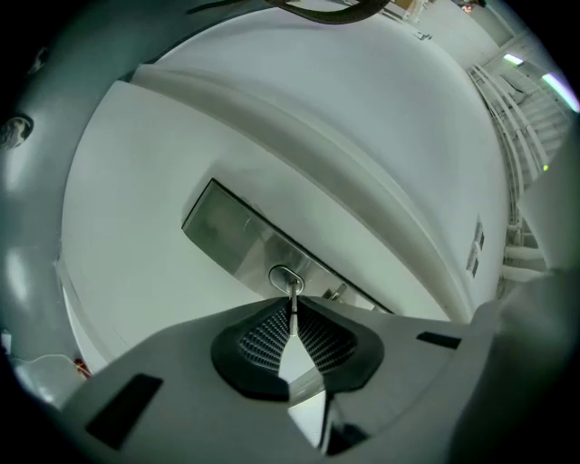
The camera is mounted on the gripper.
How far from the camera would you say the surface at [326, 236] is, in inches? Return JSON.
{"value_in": 5.4}
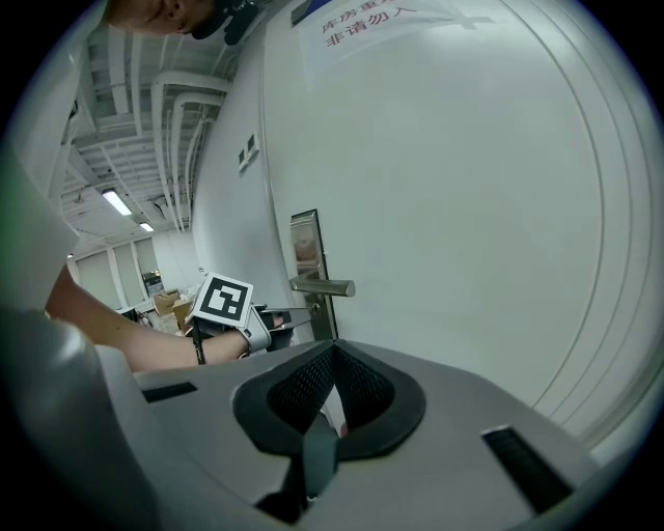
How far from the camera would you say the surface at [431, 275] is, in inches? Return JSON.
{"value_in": 7.4}
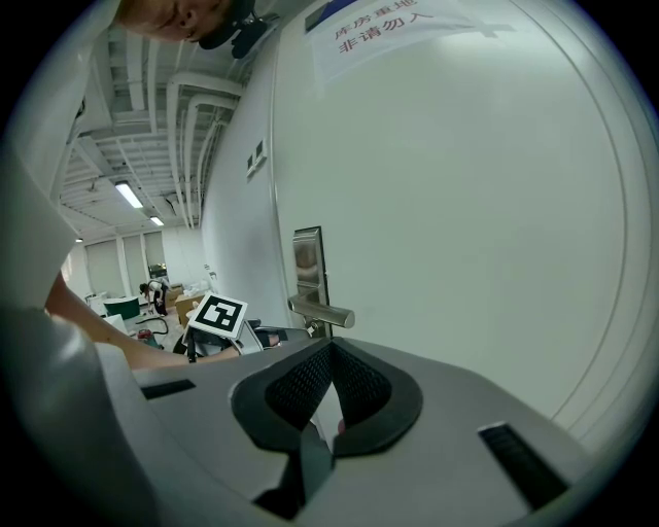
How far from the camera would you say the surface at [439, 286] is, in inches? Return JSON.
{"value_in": 6.2}
